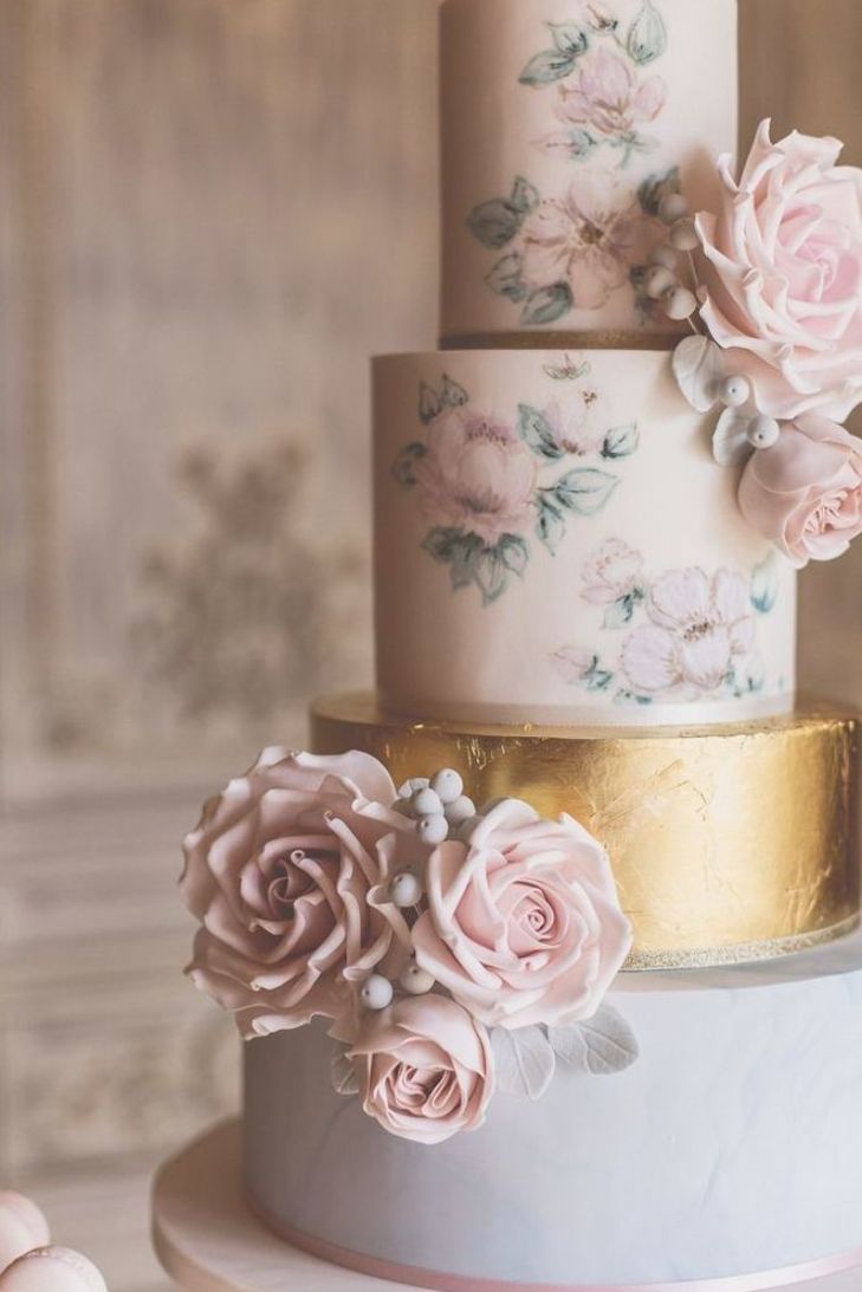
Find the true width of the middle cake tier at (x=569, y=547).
about 15.7 centimetres
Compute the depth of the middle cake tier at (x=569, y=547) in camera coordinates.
about 99.2 centimetres
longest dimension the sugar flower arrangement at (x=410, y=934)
about 17.0 centimetres
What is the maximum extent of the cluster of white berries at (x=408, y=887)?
about 8.6 centimetres
